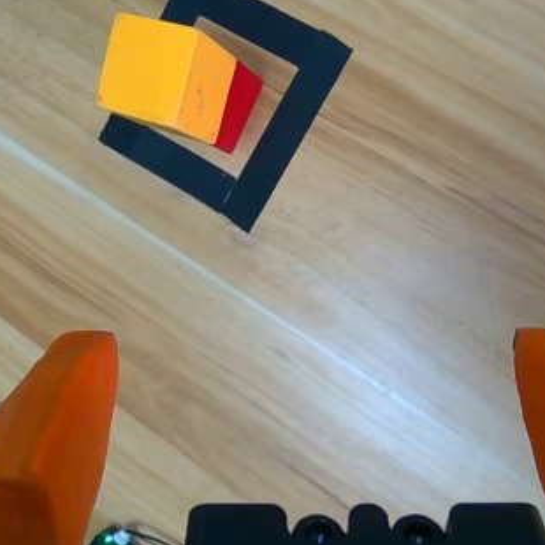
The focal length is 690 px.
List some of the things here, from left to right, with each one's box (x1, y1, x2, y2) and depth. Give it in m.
orange block: [98, 14, 236, 144]; 0.269 m
red block: [214, 62, 264, 153]; 0.325 m

